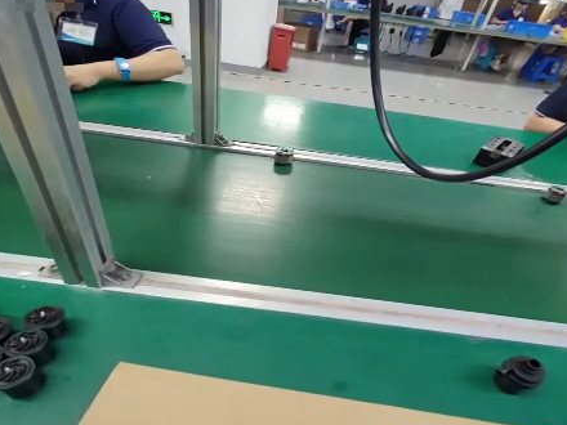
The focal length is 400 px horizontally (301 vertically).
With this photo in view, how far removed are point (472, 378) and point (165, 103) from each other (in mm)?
1126

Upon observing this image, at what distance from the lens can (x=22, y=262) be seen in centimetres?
49.2

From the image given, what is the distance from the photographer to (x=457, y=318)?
462 mm

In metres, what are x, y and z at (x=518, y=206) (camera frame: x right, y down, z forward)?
(0.441, -0.017, 0.722)

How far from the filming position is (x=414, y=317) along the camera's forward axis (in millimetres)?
455

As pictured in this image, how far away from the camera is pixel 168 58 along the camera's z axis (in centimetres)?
99.6

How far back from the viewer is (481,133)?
1072 millimetres

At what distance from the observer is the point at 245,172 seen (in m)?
0.75

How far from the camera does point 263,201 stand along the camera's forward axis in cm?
65.8

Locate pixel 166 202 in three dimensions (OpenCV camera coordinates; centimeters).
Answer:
(-18.5, -2.5, 65.5)

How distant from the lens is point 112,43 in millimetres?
1097

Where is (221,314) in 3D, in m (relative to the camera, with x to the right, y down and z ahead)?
(-0.064, 0.141, 0.443)

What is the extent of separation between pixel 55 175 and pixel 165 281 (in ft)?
0.70

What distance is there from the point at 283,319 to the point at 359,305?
0.304ft

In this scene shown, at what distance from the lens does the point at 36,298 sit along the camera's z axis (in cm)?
46.2
